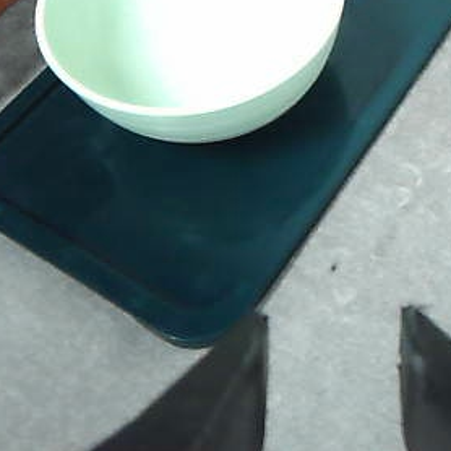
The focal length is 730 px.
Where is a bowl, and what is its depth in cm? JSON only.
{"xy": [190, 12], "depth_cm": 37.3}
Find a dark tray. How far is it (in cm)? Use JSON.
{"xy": [179, 232], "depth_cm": 32.2}
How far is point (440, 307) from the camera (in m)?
0.30
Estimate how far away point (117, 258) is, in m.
0.32
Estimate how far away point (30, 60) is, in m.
0.38
